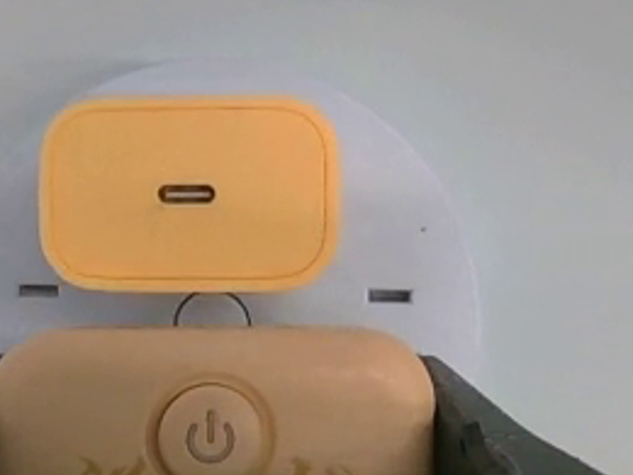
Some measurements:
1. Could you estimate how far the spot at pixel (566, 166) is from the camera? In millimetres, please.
around 201 mm
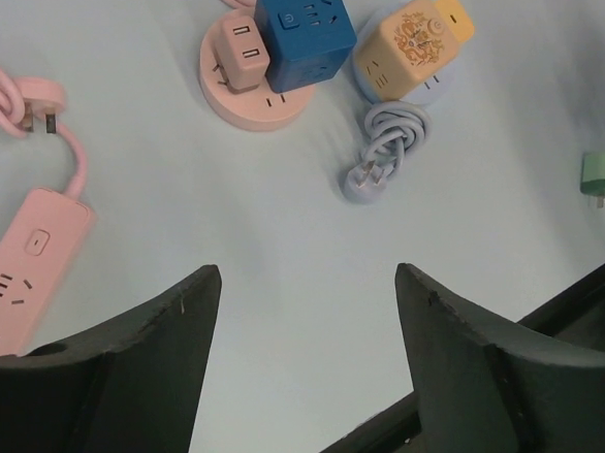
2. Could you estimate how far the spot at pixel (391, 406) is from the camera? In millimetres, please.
around 382 mm
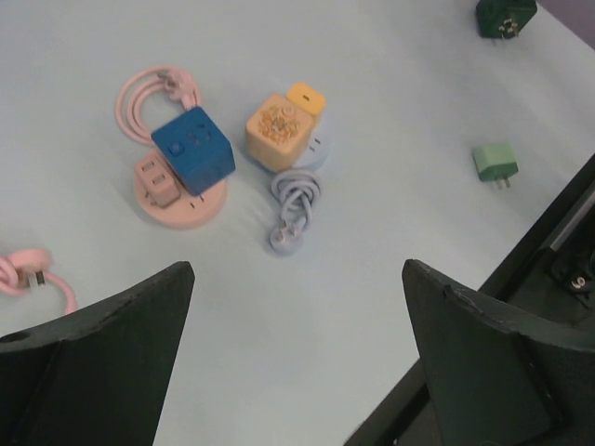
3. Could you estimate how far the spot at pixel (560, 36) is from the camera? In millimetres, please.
around 563 mm
